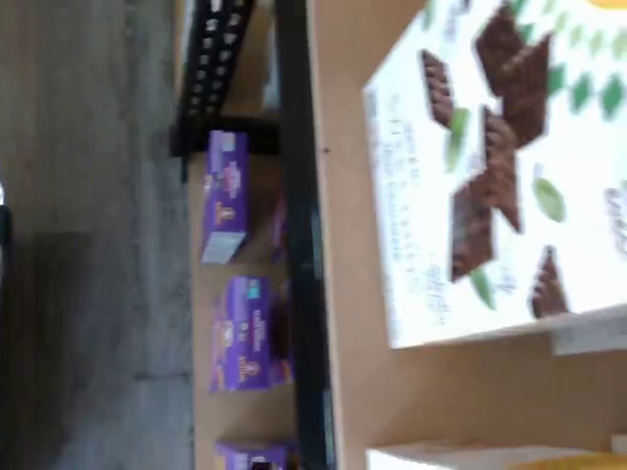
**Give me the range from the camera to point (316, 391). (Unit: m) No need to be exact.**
0.32

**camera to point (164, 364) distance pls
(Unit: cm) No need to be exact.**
98

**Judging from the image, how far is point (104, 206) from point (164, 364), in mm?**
290

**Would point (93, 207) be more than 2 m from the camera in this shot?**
no

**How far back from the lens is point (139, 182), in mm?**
1046

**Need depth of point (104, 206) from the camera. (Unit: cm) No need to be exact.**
102

